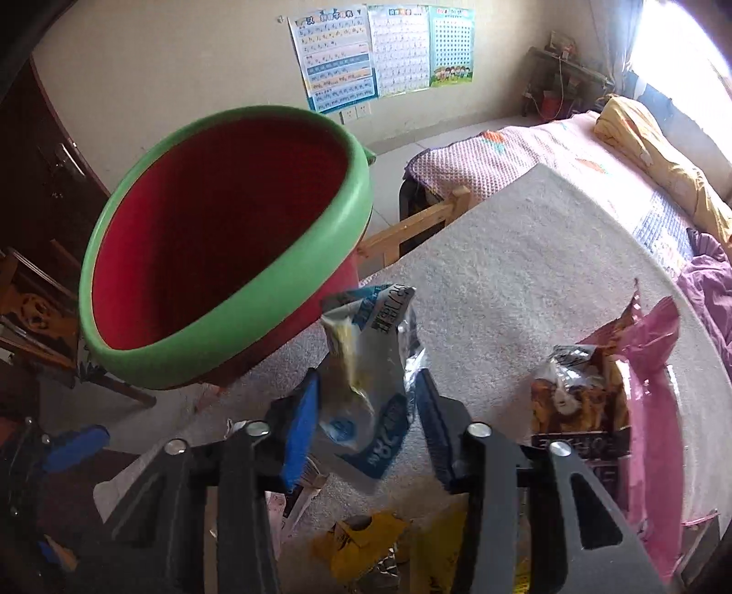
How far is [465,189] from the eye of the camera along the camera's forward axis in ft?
1.871

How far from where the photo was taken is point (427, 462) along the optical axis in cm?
11.5

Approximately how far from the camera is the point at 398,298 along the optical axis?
10.1 cm

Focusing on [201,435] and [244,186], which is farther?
[244,186]

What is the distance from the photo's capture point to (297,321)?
0.470ft

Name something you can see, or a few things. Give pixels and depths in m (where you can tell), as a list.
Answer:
- brown snack bag (572, 398)
- pale table cover (526, 274): 0.153 m
- pink bag (650, 366)
- bed (572, 146): 0.754 m
- crumpled blue-and-white wrapper (371, 366): 0.102 m

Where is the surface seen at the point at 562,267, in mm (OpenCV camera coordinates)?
(130, -27, 153)

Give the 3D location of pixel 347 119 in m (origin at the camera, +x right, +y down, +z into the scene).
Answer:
(-0.100, -0.978, 1.218)

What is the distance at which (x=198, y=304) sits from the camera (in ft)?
0.877

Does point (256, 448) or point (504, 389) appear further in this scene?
point (504, 389)

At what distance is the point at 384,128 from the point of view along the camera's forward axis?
4.490 ft

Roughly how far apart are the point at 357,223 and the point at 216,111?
4.035 feet

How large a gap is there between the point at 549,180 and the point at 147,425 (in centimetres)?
120.5

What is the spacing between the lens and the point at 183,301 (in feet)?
0.842

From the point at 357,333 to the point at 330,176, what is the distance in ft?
0.438

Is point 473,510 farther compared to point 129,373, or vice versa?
point 129,373

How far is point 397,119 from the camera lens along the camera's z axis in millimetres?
1362

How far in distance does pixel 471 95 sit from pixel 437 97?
338 millimetres
